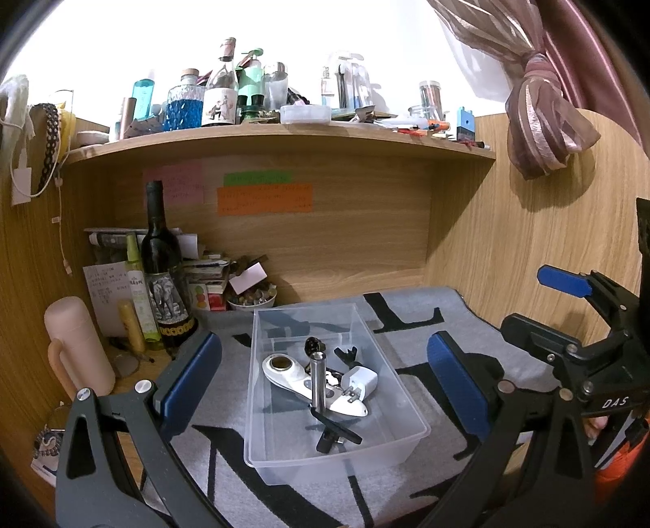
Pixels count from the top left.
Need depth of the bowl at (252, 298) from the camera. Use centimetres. 46.6
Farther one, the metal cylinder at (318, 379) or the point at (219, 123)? point at (219, 123)
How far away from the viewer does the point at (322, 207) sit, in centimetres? 54.4
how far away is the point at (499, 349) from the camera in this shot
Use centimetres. 35.7
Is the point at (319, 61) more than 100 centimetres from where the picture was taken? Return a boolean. false
